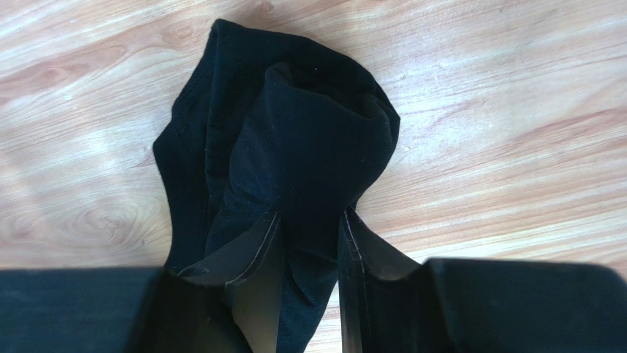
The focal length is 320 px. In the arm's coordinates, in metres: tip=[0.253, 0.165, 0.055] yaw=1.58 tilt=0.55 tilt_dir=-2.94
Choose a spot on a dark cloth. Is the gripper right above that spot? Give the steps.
Dark cloth: at (295, 170)
Spot straight below the gripper: (308, 211)
Offset right in the image ≈ -0.004 m
Offset up in the image ≈ 0.023 m
Image right, in the arm's axes = (cos(yaw), sin(yaw)) = (cos(1.58), sin(1.58)) = (-0.009, 1.000)
Image up, in the arm's axes = (-sin(yaw), cos(yaw)) = (-1.000, -0.009)
Move = offset right × image right + offset up × image up = -0.004 × (-0.009, 1.000) + 0.023 × (-1.000, -0.009) = (-0.023, -0.004) m
Target = tip + move = (0.253, 0.165) + (-0.023, -0.004) = (0.230, 0.161) m
Distance to move = √((-0.023)² + (-0.004)²) = 0.023 m
Lined up (within 0.02 m)? 0.023 ≥ 0.02, so no
